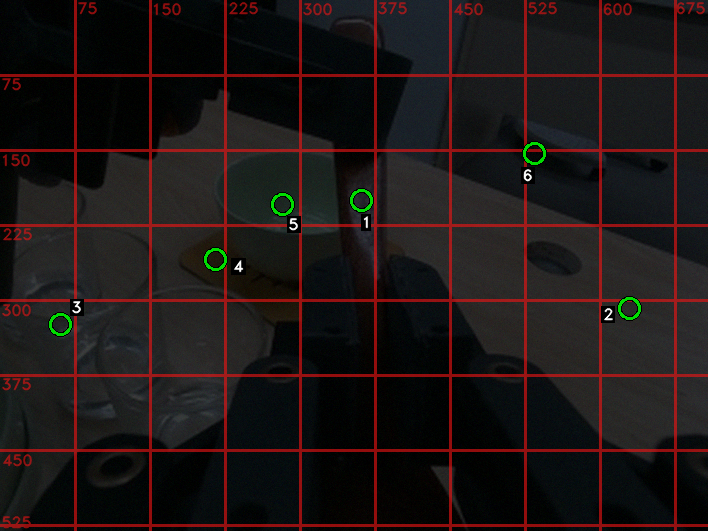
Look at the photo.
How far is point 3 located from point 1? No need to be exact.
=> Just about 18 cm.
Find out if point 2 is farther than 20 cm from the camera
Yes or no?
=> yes
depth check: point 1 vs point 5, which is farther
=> It's point 5.
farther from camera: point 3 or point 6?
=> Point 6 is more distant.
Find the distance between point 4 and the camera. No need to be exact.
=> That's 38 cm.
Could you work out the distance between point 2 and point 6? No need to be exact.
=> Just about 182 cm.
